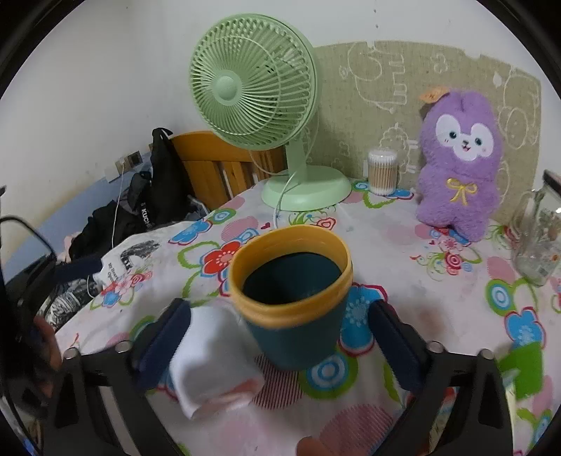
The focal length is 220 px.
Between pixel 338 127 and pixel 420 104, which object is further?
pixel 338 127

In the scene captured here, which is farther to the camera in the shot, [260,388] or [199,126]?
[199,126]

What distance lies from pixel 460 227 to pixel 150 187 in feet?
3.076

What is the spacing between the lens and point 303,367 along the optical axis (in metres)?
0.144

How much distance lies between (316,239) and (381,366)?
0.122m

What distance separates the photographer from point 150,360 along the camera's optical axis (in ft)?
0.213

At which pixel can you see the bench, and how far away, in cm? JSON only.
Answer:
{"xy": [236, 174], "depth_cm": 63.8}

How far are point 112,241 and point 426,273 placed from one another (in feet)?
3.436

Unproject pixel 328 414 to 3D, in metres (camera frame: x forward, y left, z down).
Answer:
(0.119, -0.037, 0.131)

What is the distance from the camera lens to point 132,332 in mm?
203

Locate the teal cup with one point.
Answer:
(293, 298)

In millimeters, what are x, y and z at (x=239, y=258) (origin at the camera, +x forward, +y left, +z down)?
(116, 22, 10)

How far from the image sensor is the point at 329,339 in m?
0.120

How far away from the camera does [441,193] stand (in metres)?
0.225

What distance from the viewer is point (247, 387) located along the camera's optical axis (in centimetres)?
12.2

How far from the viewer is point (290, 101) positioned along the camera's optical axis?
22.3 cm

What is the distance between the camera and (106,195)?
0.928 metres

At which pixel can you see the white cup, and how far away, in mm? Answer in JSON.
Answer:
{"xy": [210, 358], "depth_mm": 115}

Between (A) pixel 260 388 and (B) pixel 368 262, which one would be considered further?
(B) pixel 368 262

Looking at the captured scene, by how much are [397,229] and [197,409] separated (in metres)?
0.306
